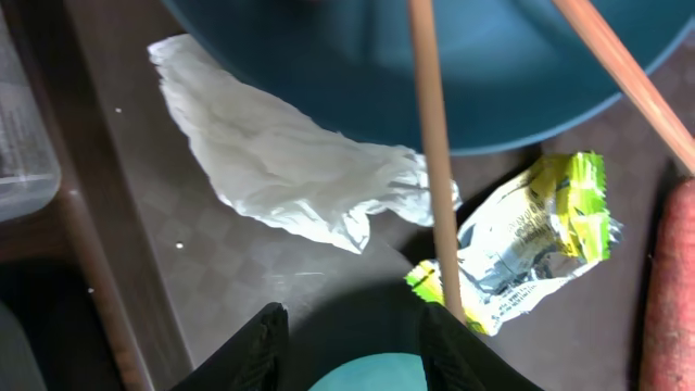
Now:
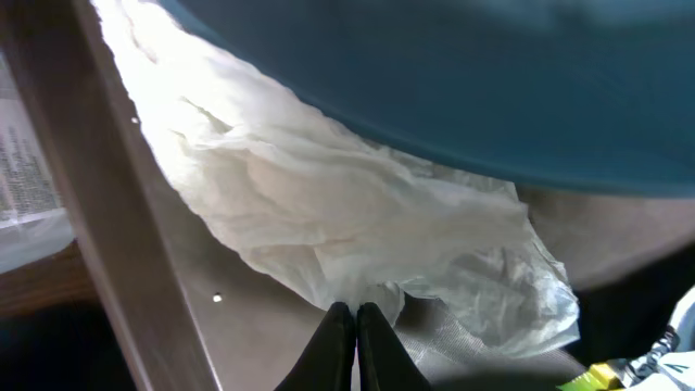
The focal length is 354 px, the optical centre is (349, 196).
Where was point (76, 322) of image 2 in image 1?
[42, 274]
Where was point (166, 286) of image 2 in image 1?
[136, 237]
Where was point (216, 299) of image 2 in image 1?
[179, 246]
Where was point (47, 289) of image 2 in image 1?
[10, 248]
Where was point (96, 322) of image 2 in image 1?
[63, 272]
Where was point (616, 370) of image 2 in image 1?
[432, 263]
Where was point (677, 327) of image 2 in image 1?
[460, 239]
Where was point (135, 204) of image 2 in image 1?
[113, 173]
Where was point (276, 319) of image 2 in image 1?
[226, 259]
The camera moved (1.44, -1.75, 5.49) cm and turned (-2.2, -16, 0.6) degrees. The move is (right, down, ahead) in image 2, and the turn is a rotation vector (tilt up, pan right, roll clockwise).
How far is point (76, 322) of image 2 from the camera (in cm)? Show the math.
Match in image 1: (42, 274)
Lens distortion: small
Without the rotation = (42, 274) rotated by (2.2, 16, -0.6) degrees = (186, 250)
Parallax in x = 186 - 76 = 110 px
Pixels from centre = 186 - 349 = -163 px
Depth = (focal length * move right - pixels from centre * move ahead) / parallax = (354 * 1.44 - (-163) * 5.49) / 110 = (509.76 - (-894.87)) / 110 = 1404.63 / 110 = 12.8 cm
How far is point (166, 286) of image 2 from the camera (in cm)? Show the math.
Match in image 1: (136, 237)
Lens distortion: small
Without the rotation = (136, 237) rotated by (2.2, 16, -0.6) degrees = (255, 221)
Parallax in x = 255 - 166 = 89 px
Pixels from centre = 255 - 349 = -94 px
Depth = (focal length * move right - pixels from centre * move ahead) / parallax = (354 * 1.44 - (-94) * 5.49) / 89 = (509.76 - (-516.06)) / 89 = 1025.82 / 89 = 11.5 cm
